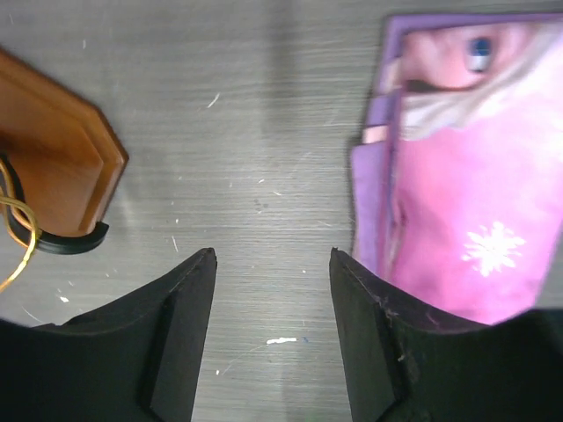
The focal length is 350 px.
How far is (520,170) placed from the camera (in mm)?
235

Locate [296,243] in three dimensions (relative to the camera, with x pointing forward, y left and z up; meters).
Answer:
(0.311, -0.017, -0.025)

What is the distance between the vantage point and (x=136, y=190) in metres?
0.30

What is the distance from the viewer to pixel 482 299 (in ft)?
0.91

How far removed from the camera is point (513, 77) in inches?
8.39

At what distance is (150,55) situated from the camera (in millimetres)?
252

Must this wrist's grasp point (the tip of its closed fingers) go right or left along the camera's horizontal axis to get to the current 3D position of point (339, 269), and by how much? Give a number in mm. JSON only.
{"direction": "right", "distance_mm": 25}

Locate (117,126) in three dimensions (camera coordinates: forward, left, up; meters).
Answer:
(0.277, 0.129, 0.072)

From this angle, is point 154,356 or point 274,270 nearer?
point 154,356

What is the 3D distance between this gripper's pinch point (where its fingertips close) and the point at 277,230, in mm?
158

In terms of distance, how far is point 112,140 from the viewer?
0.28 metres

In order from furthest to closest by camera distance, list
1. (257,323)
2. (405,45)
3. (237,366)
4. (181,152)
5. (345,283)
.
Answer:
(237,366)
(257,323)
(181,152)
(405,45)
(345,283)

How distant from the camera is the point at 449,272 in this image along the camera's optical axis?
0.27 m

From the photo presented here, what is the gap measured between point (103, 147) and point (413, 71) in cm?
23.7

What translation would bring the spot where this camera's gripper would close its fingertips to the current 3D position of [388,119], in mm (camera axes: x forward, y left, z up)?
(91, -80, 85)

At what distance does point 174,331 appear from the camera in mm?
92

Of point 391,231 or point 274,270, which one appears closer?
point 391,231

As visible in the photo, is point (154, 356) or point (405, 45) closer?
point (154, 356)

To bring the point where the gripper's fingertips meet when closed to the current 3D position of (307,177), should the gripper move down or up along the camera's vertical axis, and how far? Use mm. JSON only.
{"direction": "up", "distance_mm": 49}

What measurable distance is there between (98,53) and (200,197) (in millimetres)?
132

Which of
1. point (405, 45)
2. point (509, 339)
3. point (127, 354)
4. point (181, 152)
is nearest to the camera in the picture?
point (509, 339)

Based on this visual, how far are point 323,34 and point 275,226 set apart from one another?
0.506 feet

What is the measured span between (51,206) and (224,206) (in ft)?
0.50

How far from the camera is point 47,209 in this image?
0.30 meters

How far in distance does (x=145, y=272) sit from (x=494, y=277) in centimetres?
31.0

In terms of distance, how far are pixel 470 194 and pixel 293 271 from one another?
0.16 meters

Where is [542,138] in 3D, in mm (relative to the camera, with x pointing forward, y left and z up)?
(226, -175, 51)
